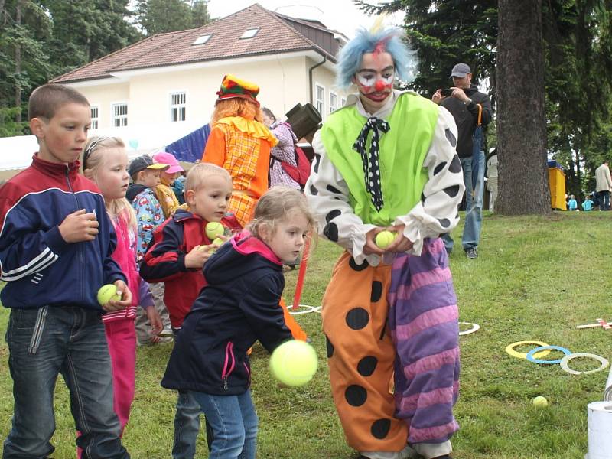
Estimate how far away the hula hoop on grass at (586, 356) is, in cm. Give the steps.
Opposite edges: (559, 365), (609, 362)
Actual size: about 32.8 cm
Apparent size = sqrt((609 - 559)^2 + (365 - 362)^2) = 50 px
Focal length: about 660 px
Distance from the camera = focal length * actual size / apparent size = 660 * 32.8 / 50 = 433.0 cm
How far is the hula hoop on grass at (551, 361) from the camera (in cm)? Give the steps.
Opposite edges: (527, 352), (570, 354)
Actual size: about 29.9 cm
Apparent size = sqrt((570 - 527)^2 + (354 - 352)^2) = 43 px
Distance from the camera = focal length * actual size / apparent size = 660 * 29.9 / 43 = 458.9 cm
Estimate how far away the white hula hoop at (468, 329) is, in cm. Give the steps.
Opposite edges: (459, 328), (480, 329)
Actual size: about 16.6 cm
Apparent size = sqrt((480 - 459)^2 + (329 - 328)^2) = 21 px
Distance from the camera = focal length * actual size / apparent size = 660 * 16.6 / 21 = 521.7 cm
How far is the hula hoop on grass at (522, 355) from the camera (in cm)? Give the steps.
Opposite edges: (504, 348), (549, 345)
Actual size: about 31.7 cm
Apparent size = sqrt((549 - 504)^2 + (348 - 345)^2) = 45 px
Distance from the camera = focal length * actual size / apparent size = 660 * 31.7 / 45 = 464.9 cm
